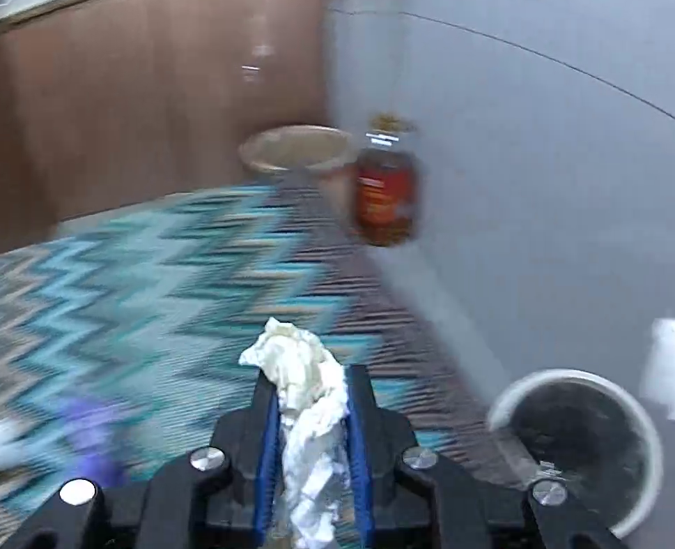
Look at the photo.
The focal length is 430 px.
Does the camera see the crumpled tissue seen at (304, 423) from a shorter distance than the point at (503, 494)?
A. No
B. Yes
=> A.
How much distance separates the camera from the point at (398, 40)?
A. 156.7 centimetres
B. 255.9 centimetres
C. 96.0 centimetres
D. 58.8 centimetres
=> C.
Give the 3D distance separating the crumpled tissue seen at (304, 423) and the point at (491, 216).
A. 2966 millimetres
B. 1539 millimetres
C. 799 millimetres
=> C.
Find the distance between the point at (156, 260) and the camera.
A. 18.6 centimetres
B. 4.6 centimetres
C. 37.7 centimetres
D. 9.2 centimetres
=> C.
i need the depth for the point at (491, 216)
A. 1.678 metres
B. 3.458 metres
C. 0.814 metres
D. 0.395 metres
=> C.
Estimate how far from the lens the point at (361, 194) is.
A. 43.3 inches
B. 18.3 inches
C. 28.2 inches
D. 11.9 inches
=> A.
